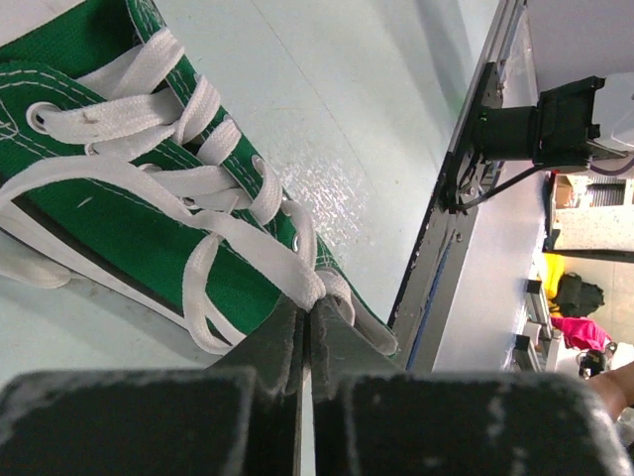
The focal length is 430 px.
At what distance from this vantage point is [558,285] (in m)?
4.16

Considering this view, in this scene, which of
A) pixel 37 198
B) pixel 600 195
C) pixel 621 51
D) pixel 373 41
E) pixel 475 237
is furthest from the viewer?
pixel 600 195

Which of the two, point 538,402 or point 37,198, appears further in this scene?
point 37,198

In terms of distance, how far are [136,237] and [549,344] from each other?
109.3 cm

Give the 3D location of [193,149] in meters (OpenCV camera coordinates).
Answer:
(-0.043, -0.031, 0.149)

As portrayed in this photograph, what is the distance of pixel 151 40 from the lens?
5.14 inches

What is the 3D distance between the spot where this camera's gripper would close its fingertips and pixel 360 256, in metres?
0.20

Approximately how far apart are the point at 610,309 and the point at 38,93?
16.389 feet

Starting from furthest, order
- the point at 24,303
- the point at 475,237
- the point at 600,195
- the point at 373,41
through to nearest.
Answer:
1. the point at 600,195
2. the point at 475,237
3. the point at 373,41
4. the point at 24,303

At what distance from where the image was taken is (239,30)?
22.6 centimetres

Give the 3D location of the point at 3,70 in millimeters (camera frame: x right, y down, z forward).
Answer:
(-84, -45, 113)

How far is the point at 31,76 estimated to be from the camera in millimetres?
117

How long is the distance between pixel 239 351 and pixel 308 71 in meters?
0.23

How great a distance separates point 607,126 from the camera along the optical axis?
395 millimetres

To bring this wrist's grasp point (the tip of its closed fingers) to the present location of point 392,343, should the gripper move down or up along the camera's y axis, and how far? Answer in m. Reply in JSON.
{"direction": "down", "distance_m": 0.038}

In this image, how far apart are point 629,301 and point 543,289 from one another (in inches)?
159.14

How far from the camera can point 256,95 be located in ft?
0.79

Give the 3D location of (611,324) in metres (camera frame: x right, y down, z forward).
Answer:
(2.868, 0.843, 4.115)

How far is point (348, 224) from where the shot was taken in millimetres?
326

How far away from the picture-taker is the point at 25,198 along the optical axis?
13.1 cm

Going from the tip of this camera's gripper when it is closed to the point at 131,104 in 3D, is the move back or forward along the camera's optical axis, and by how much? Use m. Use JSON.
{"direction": "back", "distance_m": 0.020}

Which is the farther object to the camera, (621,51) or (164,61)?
(621,51)

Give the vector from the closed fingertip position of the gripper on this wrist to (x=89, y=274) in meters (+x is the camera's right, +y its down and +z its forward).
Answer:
(-0.082, -0.004, 0.009)

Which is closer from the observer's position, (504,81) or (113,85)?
(113,85)

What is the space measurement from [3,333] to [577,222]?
4534 millimetres

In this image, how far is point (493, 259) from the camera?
2.139 ft

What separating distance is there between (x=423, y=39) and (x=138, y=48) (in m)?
0.34
